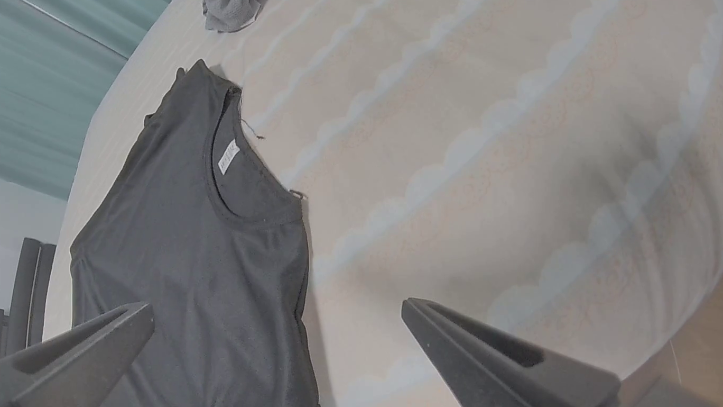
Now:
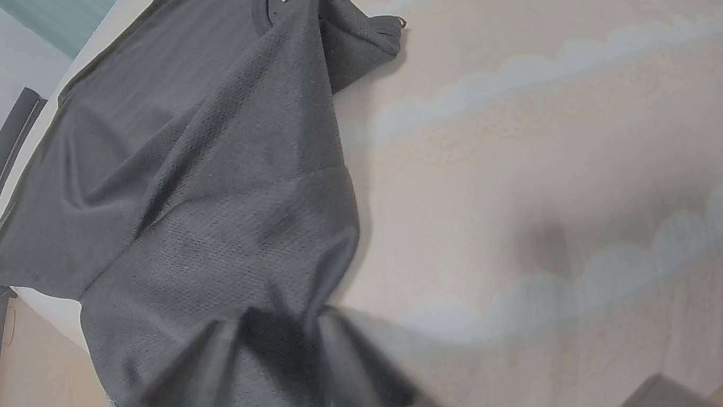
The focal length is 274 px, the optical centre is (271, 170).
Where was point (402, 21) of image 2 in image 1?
[302, 195]
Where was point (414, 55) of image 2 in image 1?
[314, 219]
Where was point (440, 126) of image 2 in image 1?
[338, 273]
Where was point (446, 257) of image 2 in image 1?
[357, 353]
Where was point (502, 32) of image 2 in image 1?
[366, 182]
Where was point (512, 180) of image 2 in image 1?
[383, 300]
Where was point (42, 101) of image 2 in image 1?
[47, 247]
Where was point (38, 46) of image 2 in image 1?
[24, 195]
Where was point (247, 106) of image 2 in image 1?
[227, 277]
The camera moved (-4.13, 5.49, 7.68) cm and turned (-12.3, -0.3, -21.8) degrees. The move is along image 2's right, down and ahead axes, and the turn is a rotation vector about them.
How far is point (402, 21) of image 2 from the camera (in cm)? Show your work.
Same point in image 1: (302, 195)
Lens distortion: too large to triangulate
Depth by eye: about 12.1 cm
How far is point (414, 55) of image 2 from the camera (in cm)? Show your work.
Same point in image 1: (314, 219)
Lens distortion: too large to triangulate
Depth by eye: about 11.1 cm
